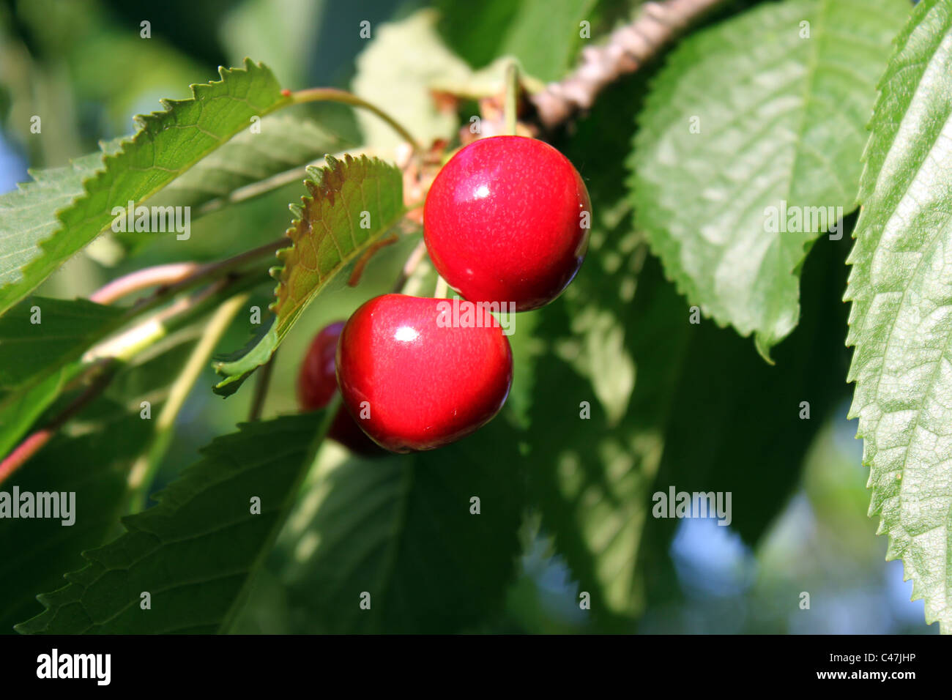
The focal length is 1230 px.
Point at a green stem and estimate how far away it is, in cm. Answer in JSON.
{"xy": [177, 401], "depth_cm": 19.9}
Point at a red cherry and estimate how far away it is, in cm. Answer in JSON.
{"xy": [419, 373], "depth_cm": 14.3}
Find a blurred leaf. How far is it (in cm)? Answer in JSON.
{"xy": [190, 539], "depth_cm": 16.9}
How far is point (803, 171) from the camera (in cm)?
16.6
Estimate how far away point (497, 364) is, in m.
0.145
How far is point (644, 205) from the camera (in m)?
0.174
